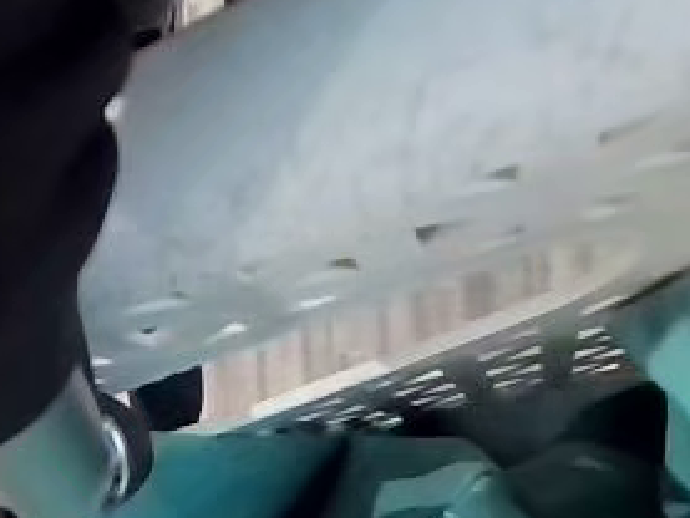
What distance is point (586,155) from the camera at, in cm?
I'd estimate 7.3 centimetres.

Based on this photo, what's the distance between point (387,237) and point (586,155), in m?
It's about 0.020 metres.

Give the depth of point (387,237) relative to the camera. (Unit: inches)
That's 3.1 inches.

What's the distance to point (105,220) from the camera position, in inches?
It's roughly 3.0 inches from the lens.

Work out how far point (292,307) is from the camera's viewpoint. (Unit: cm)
Roughly 8.9 centimetres.

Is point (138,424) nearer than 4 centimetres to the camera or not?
nope

